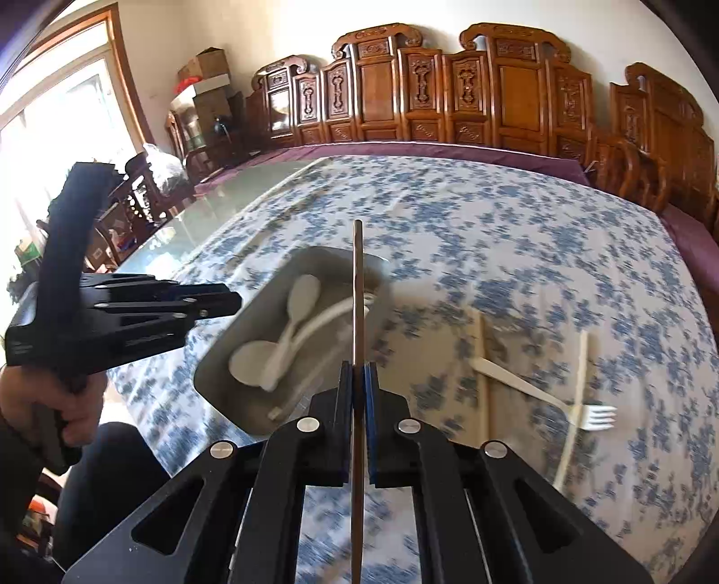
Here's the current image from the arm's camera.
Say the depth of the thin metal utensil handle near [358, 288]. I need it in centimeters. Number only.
14.4

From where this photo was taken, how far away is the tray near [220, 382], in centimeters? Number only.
24.6

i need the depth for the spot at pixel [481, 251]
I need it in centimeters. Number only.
34.3

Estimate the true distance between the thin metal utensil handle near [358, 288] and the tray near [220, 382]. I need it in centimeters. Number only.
19.2

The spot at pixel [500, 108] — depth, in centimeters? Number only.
87.2

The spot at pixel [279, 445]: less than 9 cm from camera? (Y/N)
Y.

